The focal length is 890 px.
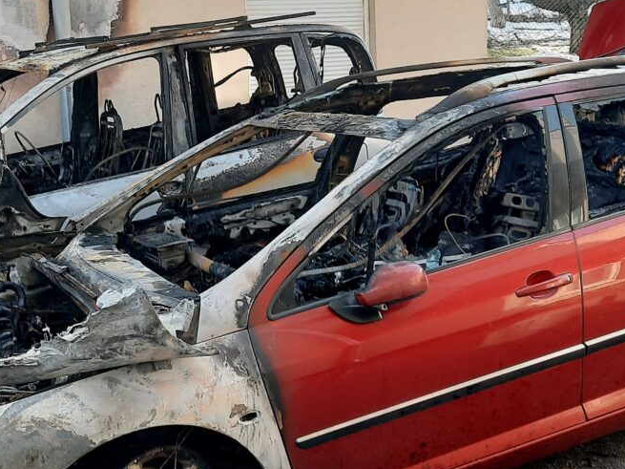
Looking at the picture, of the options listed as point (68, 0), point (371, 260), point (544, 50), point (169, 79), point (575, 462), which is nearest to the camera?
point (371, 260)

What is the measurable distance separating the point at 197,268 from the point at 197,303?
100 cm

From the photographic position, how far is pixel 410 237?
13.1 feet

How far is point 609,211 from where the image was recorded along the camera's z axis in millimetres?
3458

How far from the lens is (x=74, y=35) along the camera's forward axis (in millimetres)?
7909

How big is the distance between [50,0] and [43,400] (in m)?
5.99

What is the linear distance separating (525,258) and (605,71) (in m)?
1.05

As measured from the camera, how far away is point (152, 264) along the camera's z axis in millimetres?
3748

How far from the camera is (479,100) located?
333cm

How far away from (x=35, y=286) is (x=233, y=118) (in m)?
2.63

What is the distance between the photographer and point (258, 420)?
2.79 metres

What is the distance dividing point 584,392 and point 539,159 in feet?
3.81

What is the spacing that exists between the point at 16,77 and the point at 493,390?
398cm

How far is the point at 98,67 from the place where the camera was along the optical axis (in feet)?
17.0

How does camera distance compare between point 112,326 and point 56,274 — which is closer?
point 112,326

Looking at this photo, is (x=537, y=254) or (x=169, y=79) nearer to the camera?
(x=537, y=254)

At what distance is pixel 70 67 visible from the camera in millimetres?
5193

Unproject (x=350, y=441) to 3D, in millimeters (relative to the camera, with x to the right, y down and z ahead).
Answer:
(122, 675, 2939)

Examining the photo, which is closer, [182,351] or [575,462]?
[182,351]

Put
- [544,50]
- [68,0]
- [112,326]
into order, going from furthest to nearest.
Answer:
[544,50] → [68,0] → [112,326]

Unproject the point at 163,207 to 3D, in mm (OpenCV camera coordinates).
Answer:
(-752, -135, 4456)

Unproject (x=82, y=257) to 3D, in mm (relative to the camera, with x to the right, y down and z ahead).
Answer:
(-897, 90, 3420)

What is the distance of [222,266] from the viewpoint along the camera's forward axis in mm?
3713
